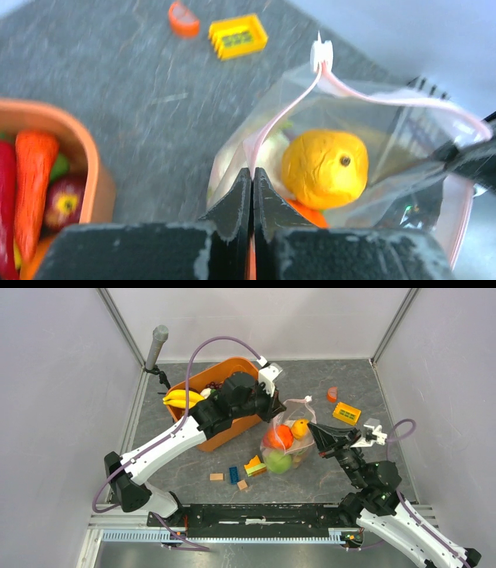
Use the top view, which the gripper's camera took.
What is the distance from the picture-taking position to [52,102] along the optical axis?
443mm

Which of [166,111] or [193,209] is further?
[166,111]

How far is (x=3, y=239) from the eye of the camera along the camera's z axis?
0.267m

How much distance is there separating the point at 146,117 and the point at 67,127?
184 mm

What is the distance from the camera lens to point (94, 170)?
0.266m

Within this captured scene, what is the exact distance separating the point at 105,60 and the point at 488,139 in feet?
1.763

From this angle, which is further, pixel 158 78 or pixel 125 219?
pixel 158 78

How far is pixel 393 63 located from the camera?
0.633m

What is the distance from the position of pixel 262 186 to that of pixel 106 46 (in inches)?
19.88

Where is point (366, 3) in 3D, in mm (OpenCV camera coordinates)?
(256, -296, 562)

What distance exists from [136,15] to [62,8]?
0.419ft

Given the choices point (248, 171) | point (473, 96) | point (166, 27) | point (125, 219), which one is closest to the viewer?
point (248, 171)

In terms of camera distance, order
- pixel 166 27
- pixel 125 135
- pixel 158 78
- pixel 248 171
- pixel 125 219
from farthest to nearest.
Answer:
pixel 166 27 → pixel 158 78 → pixel 125 135 → pixel 125 219 → pixel 248 171

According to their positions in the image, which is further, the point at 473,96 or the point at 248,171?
the point at 473,96

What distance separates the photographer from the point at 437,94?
619 mm

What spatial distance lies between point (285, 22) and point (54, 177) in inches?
20.57

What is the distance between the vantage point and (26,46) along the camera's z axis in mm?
465

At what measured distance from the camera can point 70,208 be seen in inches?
12.24

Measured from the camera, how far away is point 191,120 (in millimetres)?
480

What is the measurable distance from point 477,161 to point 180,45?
508 mm

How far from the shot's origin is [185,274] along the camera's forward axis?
30 millimetres

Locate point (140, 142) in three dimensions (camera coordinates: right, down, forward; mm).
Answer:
(-178, 4, 450)

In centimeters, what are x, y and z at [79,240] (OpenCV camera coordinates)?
(-2.1, 1.2, 3.3)
